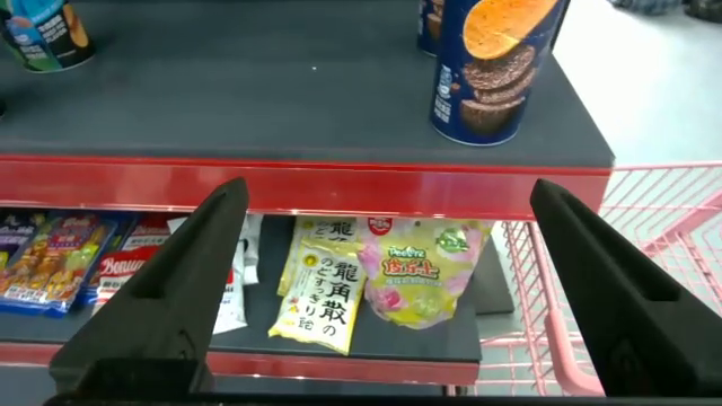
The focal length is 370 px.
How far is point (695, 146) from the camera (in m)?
1.732
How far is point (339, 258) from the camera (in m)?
0.655
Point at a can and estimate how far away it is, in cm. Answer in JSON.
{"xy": [498, 32], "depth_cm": 20.3}
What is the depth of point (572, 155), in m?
0.252
